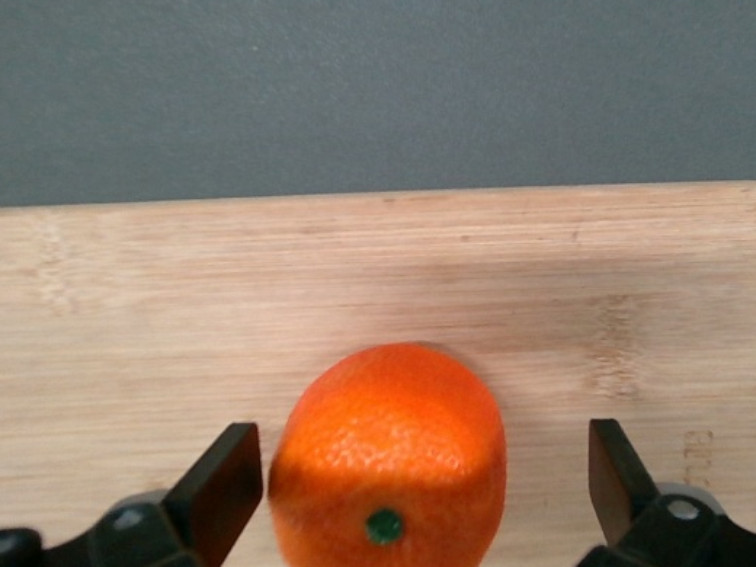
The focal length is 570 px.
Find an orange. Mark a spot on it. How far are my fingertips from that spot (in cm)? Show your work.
Where the fingertips would meet: pixel (427, 457), depth: about 16.4 cm
Orange: pixel (390, 464), depth: about 13.8 cm
Forward = object depth - fingertip depth = 13.8 - 16.4 = -2.6 cm
Right of the fingertips: about -0.7 cm
Down from the fingertips: about -0.8 cm
Straight-line distance = sqrt(forward^2 + right^2 + down^2) = sqrt((-2.6)^2 + (-0.7)^2 + (-0.8)^2) = 2.8 cm
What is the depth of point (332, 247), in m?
0.184
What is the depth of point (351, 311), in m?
0.187
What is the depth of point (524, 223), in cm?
18.4
